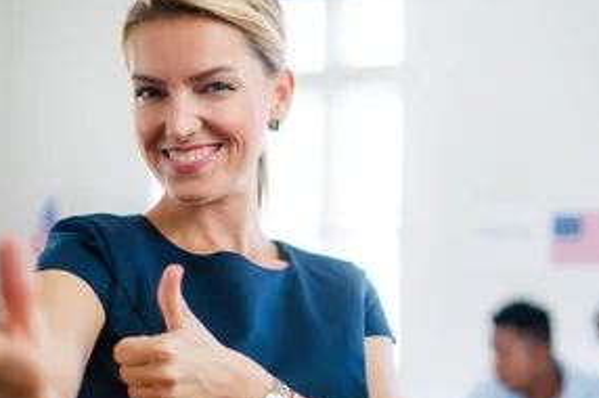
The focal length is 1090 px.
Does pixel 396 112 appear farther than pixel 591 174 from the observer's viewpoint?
Yes

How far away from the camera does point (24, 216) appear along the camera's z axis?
6.45 metres

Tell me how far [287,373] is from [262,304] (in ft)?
0.23

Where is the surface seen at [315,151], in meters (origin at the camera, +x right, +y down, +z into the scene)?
(0.09, -0.26, 6.14)

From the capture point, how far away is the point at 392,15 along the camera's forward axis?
598 cm

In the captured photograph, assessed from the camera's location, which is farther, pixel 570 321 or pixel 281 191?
pixel 281 191

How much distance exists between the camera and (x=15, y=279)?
752 mm

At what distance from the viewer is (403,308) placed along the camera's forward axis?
5.39 metres

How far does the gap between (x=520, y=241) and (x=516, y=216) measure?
0.40 ft

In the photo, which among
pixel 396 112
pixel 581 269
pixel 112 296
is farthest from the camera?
pixel 396 112

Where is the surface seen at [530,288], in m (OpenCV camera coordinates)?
(1.07, 0.41, 5.05)

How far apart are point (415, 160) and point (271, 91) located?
14.2 feet

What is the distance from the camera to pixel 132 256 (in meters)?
0.99

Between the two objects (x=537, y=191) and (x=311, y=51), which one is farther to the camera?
(x=311, y=51)

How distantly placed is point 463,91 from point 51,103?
8.26 ft

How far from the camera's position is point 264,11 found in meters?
1.04

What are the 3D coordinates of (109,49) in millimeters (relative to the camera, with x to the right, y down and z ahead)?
(-1078, -851, 6273)

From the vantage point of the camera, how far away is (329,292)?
1.09 m

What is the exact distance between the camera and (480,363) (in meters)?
5.15

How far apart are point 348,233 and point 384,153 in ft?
1.56

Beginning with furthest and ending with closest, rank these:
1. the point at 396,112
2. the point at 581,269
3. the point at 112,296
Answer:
the point at 396,112 > the point at 581,269 > the point at 112,296

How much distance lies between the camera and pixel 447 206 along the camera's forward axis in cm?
528

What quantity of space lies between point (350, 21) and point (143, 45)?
5.18 meters
